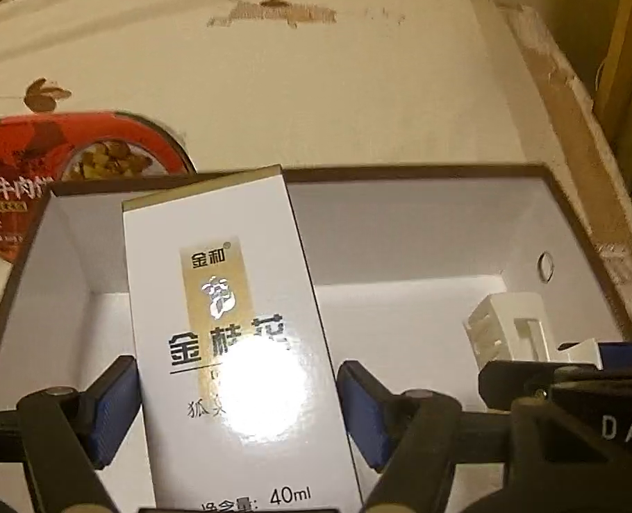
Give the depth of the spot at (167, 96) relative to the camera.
23.5 inches from the camera.
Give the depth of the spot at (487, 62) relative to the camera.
26.8 inches from the camera.
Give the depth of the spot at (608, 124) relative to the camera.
24.0 inches from the camera.
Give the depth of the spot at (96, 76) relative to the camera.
24.8 inches from the camera.
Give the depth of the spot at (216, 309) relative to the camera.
5.8 inches from the camera.
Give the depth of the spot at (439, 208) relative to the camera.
14.0 inches from the camera.
